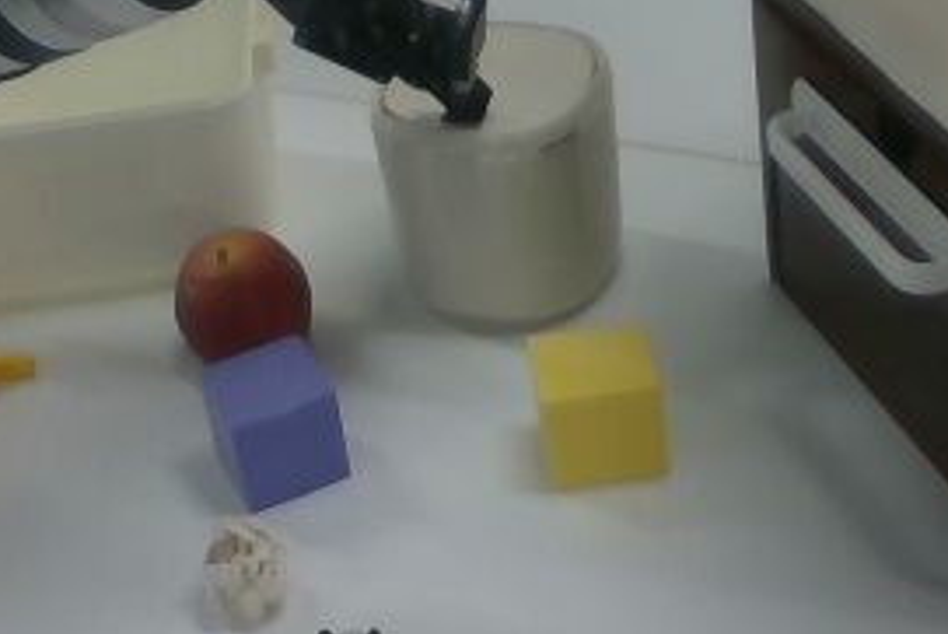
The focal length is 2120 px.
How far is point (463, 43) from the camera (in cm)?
108.9
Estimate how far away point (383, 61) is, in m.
1.128
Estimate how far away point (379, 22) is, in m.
1.091
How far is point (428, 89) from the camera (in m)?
1.154
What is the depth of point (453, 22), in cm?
107.7
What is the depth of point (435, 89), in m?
1.157
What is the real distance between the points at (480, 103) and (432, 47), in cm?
5.2
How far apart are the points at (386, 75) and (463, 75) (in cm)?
5.4
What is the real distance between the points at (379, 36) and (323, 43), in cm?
5.8
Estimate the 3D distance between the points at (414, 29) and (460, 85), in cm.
6.1
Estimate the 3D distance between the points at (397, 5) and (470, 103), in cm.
10.0
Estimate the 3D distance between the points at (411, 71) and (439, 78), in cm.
1.8
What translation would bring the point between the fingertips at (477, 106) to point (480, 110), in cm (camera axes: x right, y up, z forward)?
0.2, -0.3, -1.4
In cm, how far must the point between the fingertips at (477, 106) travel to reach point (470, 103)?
1.9
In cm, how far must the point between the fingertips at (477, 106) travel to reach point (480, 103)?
2.1
